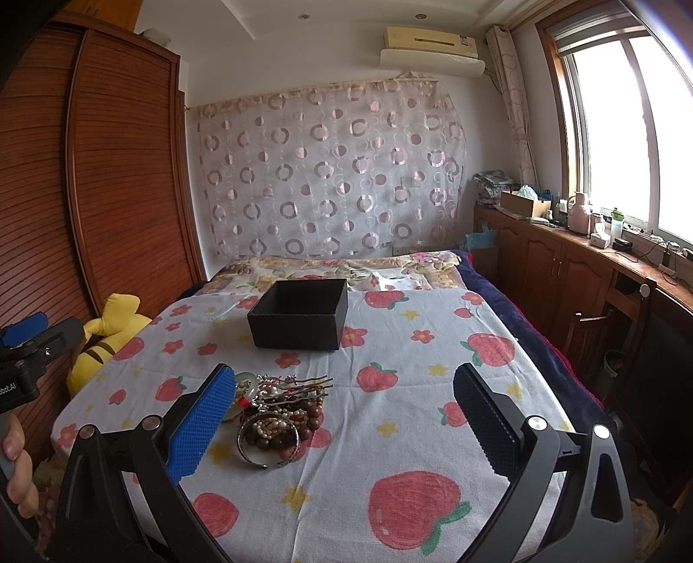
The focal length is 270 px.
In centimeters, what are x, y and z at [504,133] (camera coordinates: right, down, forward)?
(142.0, -141.8, 175.2)

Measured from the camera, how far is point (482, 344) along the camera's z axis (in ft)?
1.115

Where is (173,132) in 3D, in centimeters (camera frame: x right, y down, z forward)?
(-91.2, -84.7, 100.8)

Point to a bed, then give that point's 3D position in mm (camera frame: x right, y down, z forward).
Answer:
[433,433], at (86, 138, 224)

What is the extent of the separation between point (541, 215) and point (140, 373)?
2032 millimetres

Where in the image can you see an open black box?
[298,314]

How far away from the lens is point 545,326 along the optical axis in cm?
122.6

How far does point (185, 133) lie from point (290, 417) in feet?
8.483

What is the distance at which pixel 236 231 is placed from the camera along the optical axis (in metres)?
2.182

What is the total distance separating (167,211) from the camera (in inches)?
42.29

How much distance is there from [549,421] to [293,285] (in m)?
0.435

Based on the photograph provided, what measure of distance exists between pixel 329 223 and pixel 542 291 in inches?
66.04

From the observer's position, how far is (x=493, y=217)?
69.38 inches

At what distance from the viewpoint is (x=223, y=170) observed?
195.4cm

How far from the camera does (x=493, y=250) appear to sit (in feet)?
5.667

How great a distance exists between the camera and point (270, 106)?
1.741m

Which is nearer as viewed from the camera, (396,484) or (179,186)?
(396,484)

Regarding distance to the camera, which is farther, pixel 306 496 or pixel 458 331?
pixel 458 331

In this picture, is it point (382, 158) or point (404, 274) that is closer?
point (404, 274)

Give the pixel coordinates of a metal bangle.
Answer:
[266,451]
